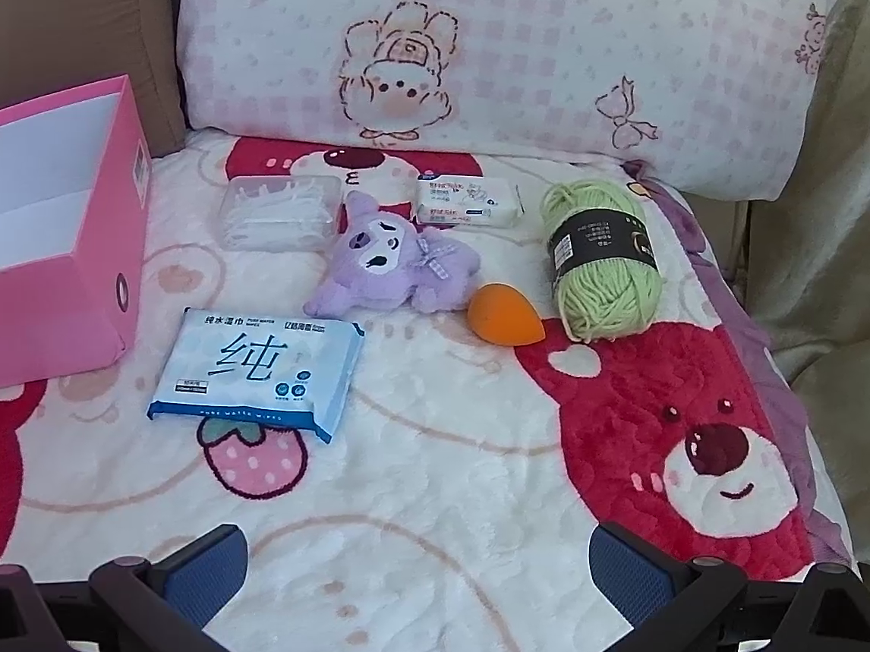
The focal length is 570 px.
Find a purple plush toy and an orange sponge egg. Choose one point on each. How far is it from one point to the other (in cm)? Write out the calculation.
Purple plush toy: at (386, 266), depth ≈ 36.8 cm
Orange sponge egg: at (504, 317), depth ≈ 36.7 cm
Offset in the image plane ≈ 8.5 cm
Depth offset = 36.8 − 36.7 = 0.1 cm
Straight-line distance = √(offset in the image plane² + depth offset²) = √(8.5² + 0.1²) = 8.5 cm
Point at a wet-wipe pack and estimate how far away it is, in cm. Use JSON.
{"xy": [242, 368], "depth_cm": 33.3}
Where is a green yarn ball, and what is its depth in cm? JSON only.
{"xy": [605, 300], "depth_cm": 34.8}
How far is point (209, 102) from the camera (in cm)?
43.3
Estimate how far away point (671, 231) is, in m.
0.455
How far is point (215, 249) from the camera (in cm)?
40.5
